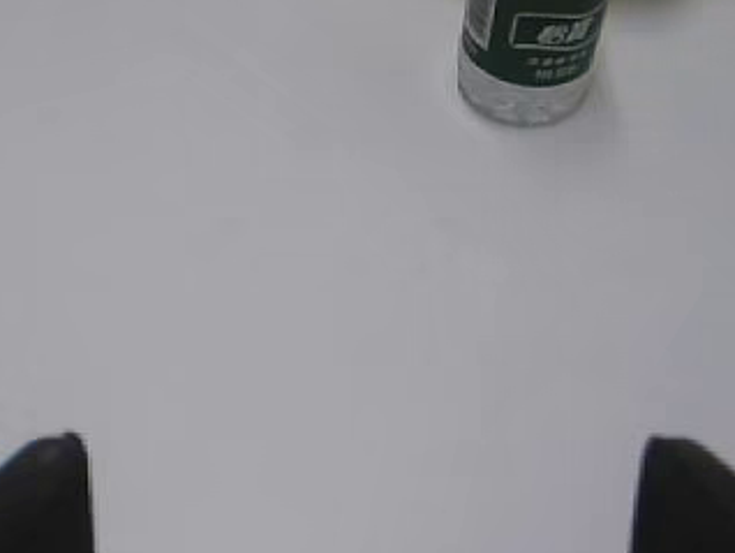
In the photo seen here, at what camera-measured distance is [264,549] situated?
1.212ft

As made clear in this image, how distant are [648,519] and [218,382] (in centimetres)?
30.5

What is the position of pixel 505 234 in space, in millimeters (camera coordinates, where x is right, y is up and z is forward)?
(55, 17, 457)

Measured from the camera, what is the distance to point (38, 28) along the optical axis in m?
0.52

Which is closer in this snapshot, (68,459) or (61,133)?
(68,459)

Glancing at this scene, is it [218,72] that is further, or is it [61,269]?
[218,72]

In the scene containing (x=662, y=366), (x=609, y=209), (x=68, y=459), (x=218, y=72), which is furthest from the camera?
(x=218, y=72)

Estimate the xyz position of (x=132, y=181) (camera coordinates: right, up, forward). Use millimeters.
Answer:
(-97, 39, 466)

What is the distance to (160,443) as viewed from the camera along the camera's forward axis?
39.2cm

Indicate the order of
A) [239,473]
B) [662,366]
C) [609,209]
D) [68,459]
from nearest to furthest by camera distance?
[68,459]
[239,473]
[662,366]
[609,209]

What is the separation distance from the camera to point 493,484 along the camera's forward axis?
0.39 metres

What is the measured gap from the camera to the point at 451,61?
522mm

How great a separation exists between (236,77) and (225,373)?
0.16 meters

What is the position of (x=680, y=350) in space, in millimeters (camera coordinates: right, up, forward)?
(115, -27, 426)

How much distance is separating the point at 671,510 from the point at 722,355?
1.098 feet

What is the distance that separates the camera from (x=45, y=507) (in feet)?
0.34

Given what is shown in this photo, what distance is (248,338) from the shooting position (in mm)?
420

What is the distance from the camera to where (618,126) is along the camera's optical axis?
500 mm

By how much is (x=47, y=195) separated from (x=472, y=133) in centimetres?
18.2

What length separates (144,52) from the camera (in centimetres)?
51.6

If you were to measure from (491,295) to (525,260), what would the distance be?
0.02 m

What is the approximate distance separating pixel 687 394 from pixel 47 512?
343 mm

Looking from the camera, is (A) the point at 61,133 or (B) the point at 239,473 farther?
(A) the point at 61,133
